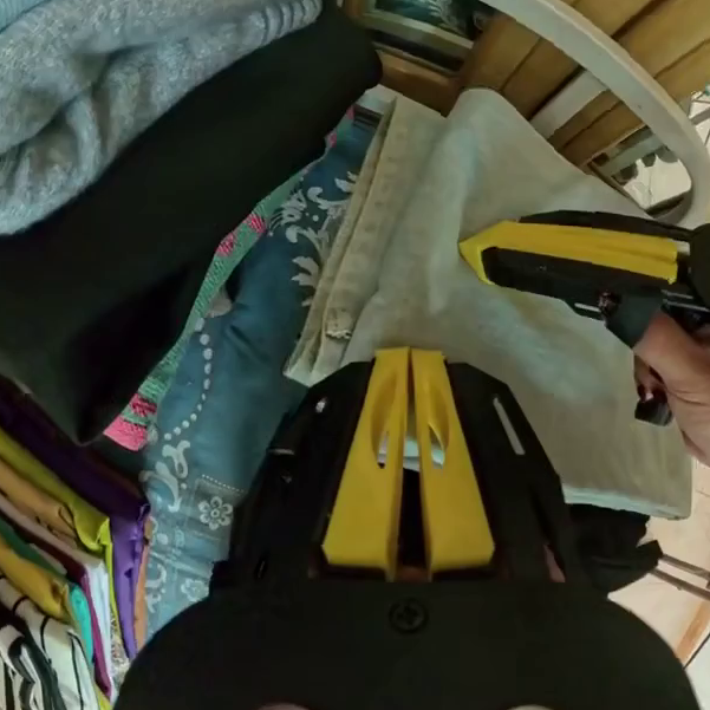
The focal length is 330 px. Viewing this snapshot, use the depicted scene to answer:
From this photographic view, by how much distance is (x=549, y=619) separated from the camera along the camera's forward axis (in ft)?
0.126

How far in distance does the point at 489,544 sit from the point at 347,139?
1.367 ft

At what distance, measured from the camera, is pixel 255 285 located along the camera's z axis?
32.9 centimetres

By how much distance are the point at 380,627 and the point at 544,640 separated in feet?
0.090

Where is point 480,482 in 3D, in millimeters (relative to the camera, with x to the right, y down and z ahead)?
(30, 31, 73)

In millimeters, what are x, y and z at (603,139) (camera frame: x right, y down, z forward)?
(278, -259, 269)

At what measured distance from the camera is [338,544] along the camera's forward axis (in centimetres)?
6.4

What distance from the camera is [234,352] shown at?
0.335 metres

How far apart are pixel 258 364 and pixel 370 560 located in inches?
11.68

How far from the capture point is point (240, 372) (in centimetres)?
33.6

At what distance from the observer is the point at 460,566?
0.057 m

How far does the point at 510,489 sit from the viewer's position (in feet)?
0.225

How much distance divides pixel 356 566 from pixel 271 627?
0.022 m

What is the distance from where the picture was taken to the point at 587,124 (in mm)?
265

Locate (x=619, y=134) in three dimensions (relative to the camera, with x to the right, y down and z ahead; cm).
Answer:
(29.2, -26.4, 25.2)

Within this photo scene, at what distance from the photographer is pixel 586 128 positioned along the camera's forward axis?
270 mm
